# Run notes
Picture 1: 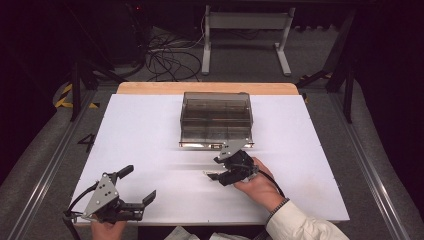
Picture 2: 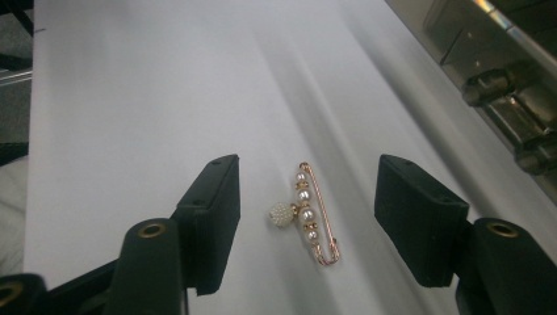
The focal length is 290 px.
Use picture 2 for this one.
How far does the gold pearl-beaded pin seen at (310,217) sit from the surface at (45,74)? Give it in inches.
around 8.2 in

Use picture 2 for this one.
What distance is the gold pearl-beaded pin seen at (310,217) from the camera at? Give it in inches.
around 5.9 in

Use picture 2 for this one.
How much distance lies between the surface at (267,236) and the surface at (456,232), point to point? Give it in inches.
around 3.8 in

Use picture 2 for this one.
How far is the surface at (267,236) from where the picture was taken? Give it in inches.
around 5.9 in

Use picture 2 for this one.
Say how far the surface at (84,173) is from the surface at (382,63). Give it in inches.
around 8.2 in

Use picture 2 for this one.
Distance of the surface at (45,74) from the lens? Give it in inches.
around 7.9 in

